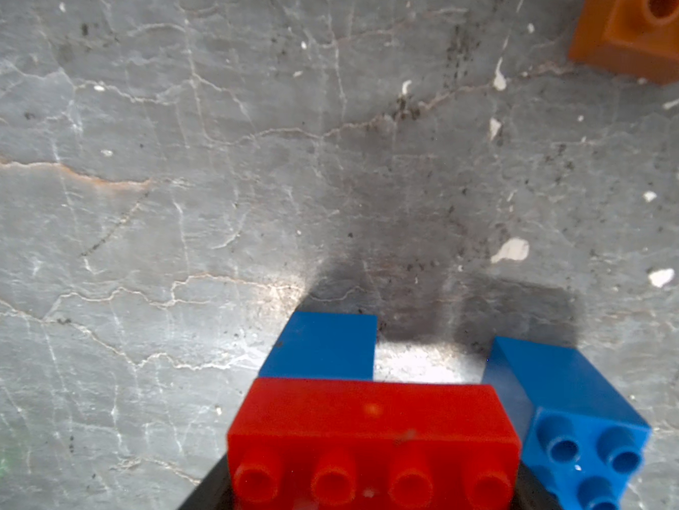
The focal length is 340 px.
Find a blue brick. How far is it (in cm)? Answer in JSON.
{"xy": [327, 348], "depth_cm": 10.8}
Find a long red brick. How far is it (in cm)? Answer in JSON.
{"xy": [374, 461], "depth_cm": 7.6}
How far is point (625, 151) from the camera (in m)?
0.11
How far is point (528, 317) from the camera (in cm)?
12.4
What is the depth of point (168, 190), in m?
0.12
